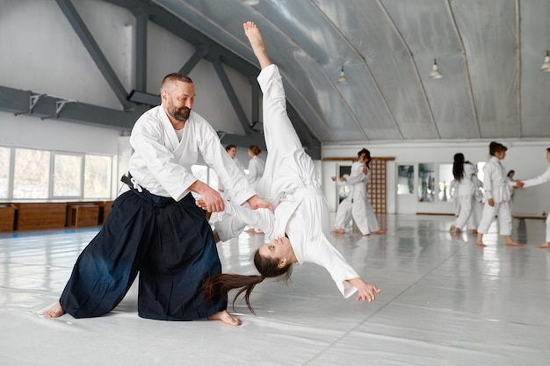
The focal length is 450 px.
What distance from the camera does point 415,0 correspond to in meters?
8.66

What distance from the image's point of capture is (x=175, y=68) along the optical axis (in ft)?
38.2

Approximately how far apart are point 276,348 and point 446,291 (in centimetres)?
166

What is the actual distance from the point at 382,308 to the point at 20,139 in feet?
25.1

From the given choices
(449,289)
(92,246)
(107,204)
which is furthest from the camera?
(107,204)

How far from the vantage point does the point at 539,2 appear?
827 cm

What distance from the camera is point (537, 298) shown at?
2928mm

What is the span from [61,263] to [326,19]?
7657 millimetres

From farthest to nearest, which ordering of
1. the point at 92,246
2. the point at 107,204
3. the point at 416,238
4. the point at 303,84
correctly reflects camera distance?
the point at 303,84, the point at 107,204, the point at 416,238, the point at 92,246

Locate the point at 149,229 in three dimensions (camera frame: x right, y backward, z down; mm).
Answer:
(-663, -2406, 247)

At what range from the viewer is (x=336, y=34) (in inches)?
406

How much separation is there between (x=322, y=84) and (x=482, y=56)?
4.22 metres

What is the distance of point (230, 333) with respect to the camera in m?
2.14

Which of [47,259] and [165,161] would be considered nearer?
[165,161]

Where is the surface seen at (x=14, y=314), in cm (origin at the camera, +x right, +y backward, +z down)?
(-137, -239, 69)

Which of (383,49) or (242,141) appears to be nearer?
(383,49)

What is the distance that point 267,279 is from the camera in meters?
3.49

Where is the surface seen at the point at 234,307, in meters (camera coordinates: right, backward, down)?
(-0.24, -2.64, 0.72)

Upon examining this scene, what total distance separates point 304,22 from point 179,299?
28.4 ft

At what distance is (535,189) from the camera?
14188 mm

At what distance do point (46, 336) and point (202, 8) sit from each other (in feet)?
30.8

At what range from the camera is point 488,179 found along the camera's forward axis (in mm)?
5883
